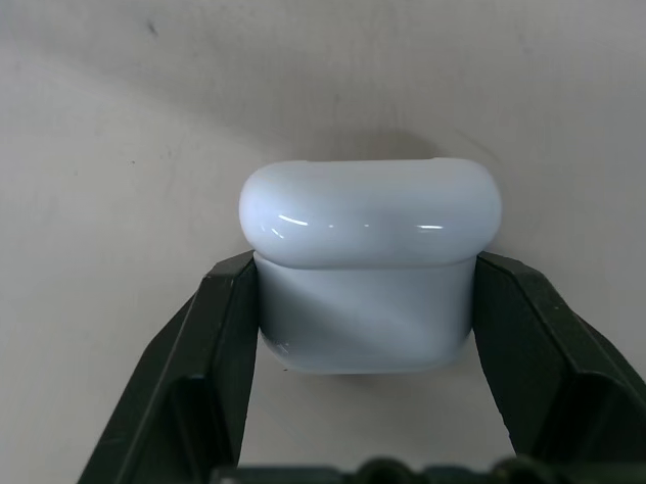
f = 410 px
**Question:** How far away does pixel column 175, row 215 sit from the point where this was shot?
a. 7.3 inches b. 4.0 inches
**Answer:** b

**Question:** How far away does the case at column 369, row 261 sit from the point where this was shot?
a. 5.9 inches b. 3.2 inches
**Answer:** b

**Question:** How far away does pixel column 141, row 34 sit from the point where this was shot?
a. 2.1 inches b. 3.9 inches
**Answer:** b

**Question:** How far away does pixel column 139, row 255 sit from the point where this was shot?
a. 1.4 inches b. 2.4 inches c. 4.1 inches
**Answer:** c

**Question:** How far away does pixel column 242, row 425 sit from the point where this was shot?
a. 1.4 inches b. 0.3 inches c. 2.9 inches d. 0.7 inches
**Answer:** c

